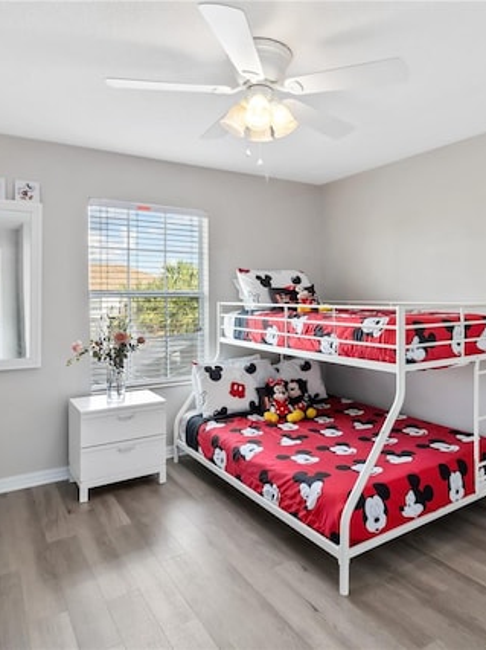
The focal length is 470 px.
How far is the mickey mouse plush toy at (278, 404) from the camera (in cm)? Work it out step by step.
Edge pixels: (280, 378), (274, 424)
True size ≈ 34.4 cm
Size in pixels = sqrt((280 - 274)^2 + (424 - 378)^2) = 46 px
Depth = focal length * true size / size in pixels = 470 * 34.4 / 46 = 351.5 cm
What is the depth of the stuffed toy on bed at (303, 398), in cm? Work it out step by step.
Edge pixels: (298, 378), (298, 421)
True size ≈ 33.8 cm
Size in pixels = 421 - 378 = 43 px
Depth = focal length * true size / size in pixels = 470 * 33.8 / 43 = 369.4 cm
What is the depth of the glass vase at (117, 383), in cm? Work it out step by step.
Edge pixels: (115, 366), (115, 400)
True size ≈ 23.8 cm
Size in pixels = 400 - 366 = 34 px
Depth = focal length * true size / size in pixels = 470 * 23.8 / 34 = 329.0 cm
